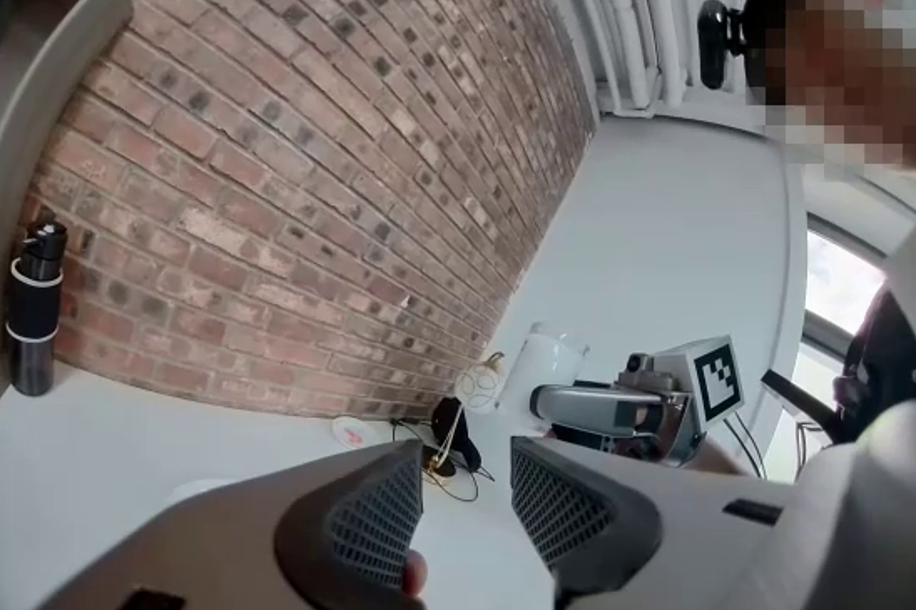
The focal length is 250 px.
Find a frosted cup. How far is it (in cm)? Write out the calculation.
Position in the image: (552, 355)
Edges: (520, 423), (564, 329)
Size in pixels = √((564 − 520)² + (423 − 329)²) = 104 px
True size ≈ 8.1 cm
Depth = focal length × true size ÷ size in pixels = 250 × 8.1 ÷ 104 = 19.5 cm
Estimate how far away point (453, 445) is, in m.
0.825
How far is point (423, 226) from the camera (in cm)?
65.4
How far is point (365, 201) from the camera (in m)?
0.511
